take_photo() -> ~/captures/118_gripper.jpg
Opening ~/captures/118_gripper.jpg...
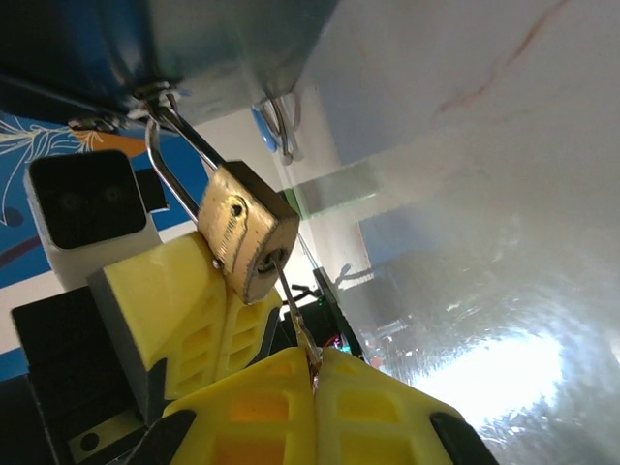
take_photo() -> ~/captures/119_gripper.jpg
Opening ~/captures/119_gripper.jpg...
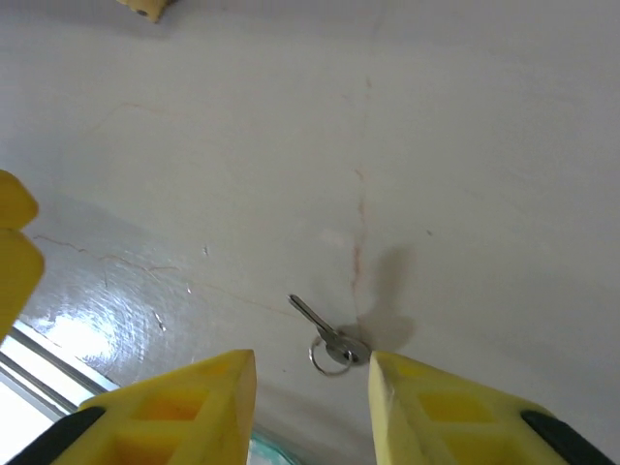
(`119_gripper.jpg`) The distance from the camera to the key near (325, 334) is 130 millimetres.
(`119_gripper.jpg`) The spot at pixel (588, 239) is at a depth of 90 millimetres.
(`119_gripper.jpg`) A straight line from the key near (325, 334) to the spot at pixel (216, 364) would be 55 millimetres long.
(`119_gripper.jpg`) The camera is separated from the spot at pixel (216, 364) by 82 millimetres.
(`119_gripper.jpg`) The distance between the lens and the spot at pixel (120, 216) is 160 millimetres.
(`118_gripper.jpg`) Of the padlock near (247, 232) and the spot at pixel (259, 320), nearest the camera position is the padlock near (247, 232).
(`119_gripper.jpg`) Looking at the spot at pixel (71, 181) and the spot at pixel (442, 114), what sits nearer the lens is the spot at pixel (442, 114).
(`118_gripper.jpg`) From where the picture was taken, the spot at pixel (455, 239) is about 80 millimetres away.
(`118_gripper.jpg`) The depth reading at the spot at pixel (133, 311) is 106 millimetres.
